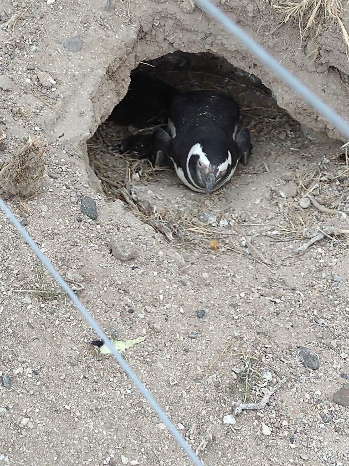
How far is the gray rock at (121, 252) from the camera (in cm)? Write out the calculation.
Endpoints: (109, 250), (137, 250)
Real size ≈ 15.4 cm
Apparent size = 137 - 109 = 28 px
Focal length ≈ 480 px
Depth = focal length · real size / apparent size = 480 · 15.4 / 28 = 264.0 cm
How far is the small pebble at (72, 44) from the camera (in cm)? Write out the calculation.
Endpoints: (62, 44), (83, 44)
Real size ≈ 14.1 cm
Apparent size = 83 - 62 = 21 px
Depth = focal length · real size / apparent size = 480 · 14.1 / 21 = 322.3 cm
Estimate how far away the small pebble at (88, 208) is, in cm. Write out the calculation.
Endpoints: (87, 196), (92, 220)
Real size ≈ 14.1 cm
Apparent size = √((92 - 87)² + (220 - 196)²) = 25 px
Depth = focal length · real size / apparent size = 480 · 14.1 / 25 = 270.7 cm
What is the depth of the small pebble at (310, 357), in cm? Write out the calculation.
Endpoints: (298, 351), (319, 366)
Real size ≈ 12.9 cm
Apparent size = √((319 - 298)² + (366 - 351)²) = 26 px
Depth = focal length · real size / apparent size = 480 · 12.9 / 26 = 238.2 cm
